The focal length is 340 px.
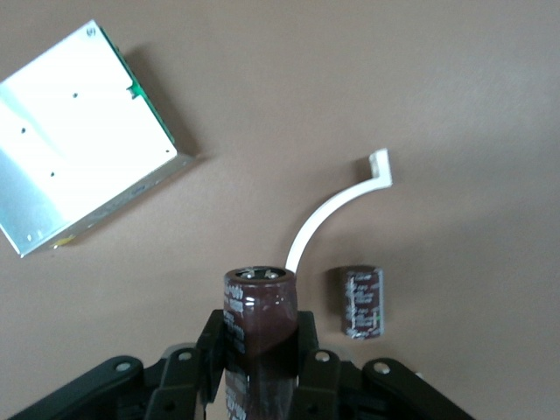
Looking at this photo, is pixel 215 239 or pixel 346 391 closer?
pixel 346 391

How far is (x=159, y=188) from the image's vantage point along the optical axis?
25.8 cm

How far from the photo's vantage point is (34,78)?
21.4cm

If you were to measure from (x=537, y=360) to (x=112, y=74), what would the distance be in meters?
0.370

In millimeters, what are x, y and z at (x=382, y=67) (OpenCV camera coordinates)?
(73, -106, 246)

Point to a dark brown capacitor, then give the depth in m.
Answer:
[260, 302], 0.129 m

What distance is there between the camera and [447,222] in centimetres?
25.4

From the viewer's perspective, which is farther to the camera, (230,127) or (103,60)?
(230,127)

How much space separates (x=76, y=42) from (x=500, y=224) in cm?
31.8

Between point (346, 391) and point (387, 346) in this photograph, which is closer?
point (346, 391)

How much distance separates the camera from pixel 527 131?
0.247m

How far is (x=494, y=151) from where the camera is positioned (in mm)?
249

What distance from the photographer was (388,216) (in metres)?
0.255

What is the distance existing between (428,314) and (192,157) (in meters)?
0.215

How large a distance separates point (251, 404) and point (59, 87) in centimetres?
21.9

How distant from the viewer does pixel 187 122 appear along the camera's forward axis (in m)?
0.253

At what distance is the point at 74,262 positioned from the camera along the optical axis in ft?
0.870

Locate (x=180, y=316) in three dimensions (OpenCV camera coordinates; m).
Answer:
(-0.080, 0.081, 0.266)
